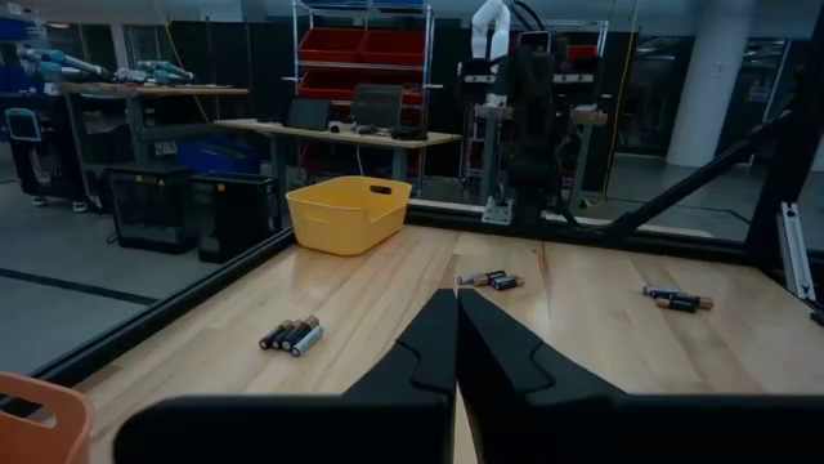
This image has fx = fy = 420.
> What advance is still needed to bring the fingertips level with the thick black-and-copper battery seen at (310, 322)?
Approx. 0.27 meters
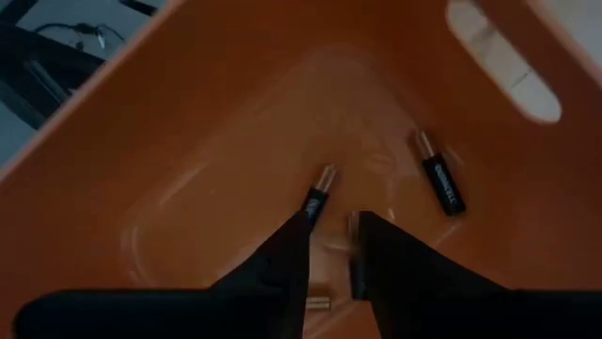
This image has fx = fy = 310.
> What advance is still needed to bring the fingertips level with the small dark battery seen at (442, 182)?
Approx. 0.04 meters
